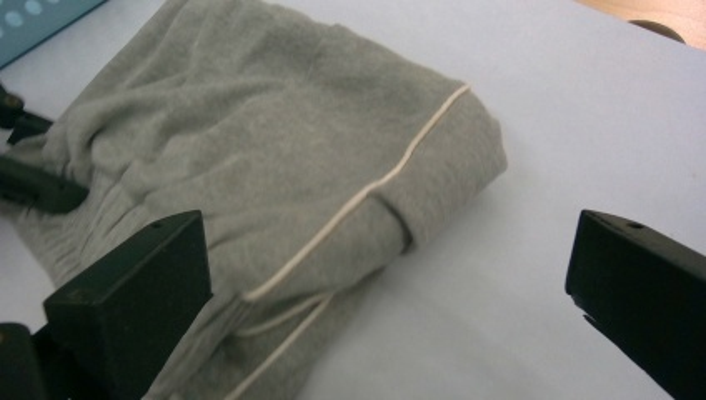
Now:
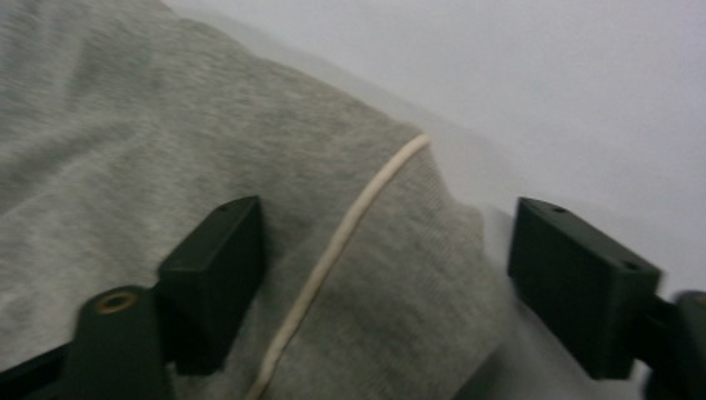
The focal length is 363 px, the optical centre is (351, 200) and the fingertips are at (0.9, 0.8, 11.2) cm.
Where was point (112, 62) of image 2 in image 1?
[281, 45]
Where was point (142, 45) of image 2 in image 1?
[311, 35]
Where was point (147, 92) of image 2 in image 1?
[297, 64]
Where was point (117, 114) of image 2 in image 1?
[272, 76]
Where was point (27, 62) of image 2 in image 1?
[218, 43]
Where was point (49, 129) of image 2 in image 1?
[223, 82]
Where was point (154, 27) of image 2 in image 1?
[319, 27]
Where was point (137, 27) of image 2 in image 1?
[308, 26]
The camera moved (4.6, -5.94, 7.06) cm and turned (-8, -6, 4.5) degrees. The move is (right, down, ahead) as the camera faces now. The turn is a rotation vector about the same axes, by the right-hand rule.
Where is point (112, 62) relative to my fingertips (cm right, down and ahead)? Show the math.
Match in image 1: (281, 45)
Lens distortion: small
With the camera's turn undone = (281, 45) rotated by (8, 6, -4.5) degrees = (302, -11)
Parallax in x = 302 - 112 = 190 px
Pixels from centre = 302 - 351 = -49 px
Depth = (focal length × move right - pixels from centre × move ahead) / parallax = (363 × 4.6 - (-49) × 7.06) / 190 = (1669.8 - (-345.94)) / 190 = 2015.74 / 190 = 10.6 cm
Right of the camera = (x - centre x) × depth / focal length = (112 - 351) × 10.6 / 363 = -7.0 cm
Down from the camera = (y - centre y) × depth / focal length = (62 - 200) × 10.6 / 363 = -4.0 cm
From the fingertips = (right, down, depth) - fingertips = (-7.0, -4.0, 10.6) - (0.9, 0.8, 11.2) = (-7.9, -4.8, -0.6) cm
If I closed now, would that point be between the fingertips? no
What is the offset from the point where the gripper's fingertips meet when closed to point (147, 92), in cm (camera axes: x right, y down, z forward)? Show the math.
Match in image 1: (297, 64)
Lens distortion: small
With the camera's turn undone = (297, 64) rotated by (8, 6, -4.5) degrees = (320, 8)
Parallax in x = 320 - 147 = 173 px
Pixels from centre = 320 - 351 = -31 px
Depth = (focal length × move right - pixels from centre × move ahead) / parallax = (363 × 4.6 - (-31) × 7.06) / 173 = (1669.8 - (-218.86)) / 173 = 1888.66 / 173 = 10.9 cm
Right of the camera = (x - centre x) × depth / focal length = (147 - 351) × 10.9 / 363 = -6.1 cm
Down from the camera = (y - centre y) × depth / focal length = (92 - 200) × 10.9 / 363 = -3.2 cm
From the fingertips = (right, down, depth) - fingertips = (-6.1, -3.2, 10.9) - (0.9, 0.8, 11.2) = (-7.0, -4.0, -0.3) cm
If I closed now, would that point be between the fingertips? no
